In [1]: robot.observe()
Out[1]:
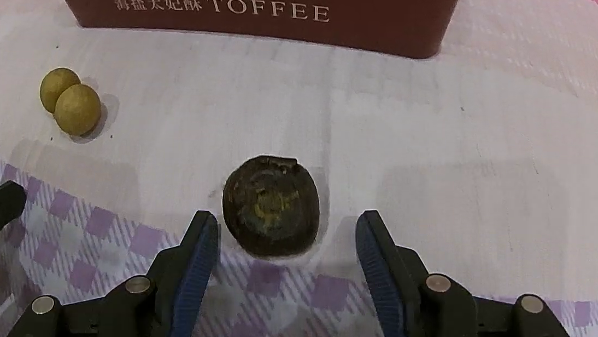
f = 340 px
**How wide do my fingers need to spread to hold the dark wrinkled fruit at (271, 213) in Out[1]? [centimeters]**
3.4

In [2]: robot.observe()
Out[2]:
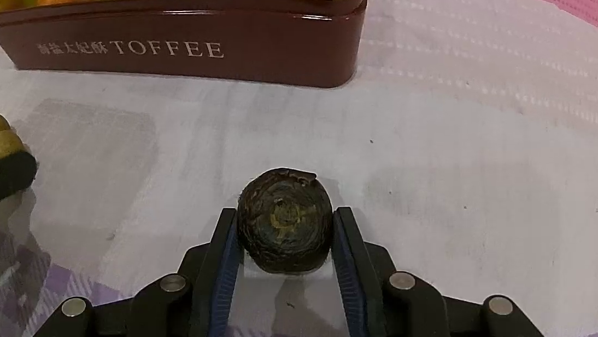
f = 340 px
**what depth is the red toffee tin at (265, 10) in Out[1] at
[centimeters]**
15.7

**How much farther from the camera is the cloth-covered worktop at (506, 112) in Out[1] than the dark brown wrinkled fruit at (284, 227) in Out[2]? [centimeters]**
3.8

